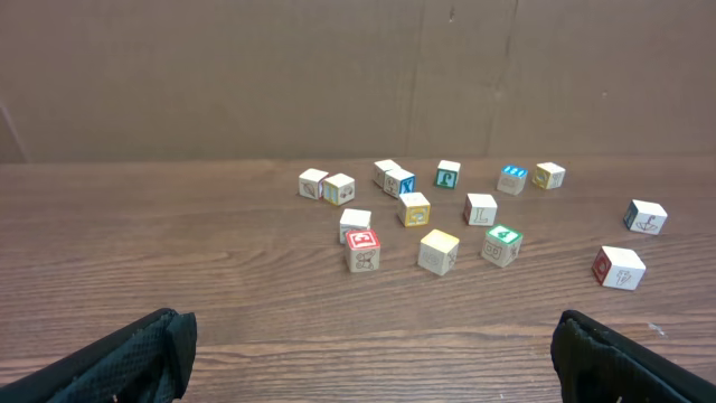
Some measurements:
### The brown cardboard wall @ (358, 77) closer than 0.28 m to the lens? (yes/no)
no

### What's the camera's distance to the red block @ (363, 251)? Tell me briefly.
0.358 m.

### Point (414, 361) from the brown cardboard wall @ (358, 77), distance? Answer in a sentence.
I get 0.434 m.

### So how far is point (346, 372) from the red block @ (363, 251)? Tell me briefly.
0.117 m or so.

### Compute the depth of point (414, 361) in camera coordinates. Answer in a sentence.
Point (414, 361) sits about 0.284 m away.

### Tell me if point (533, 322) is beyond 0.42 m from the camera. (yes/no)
no

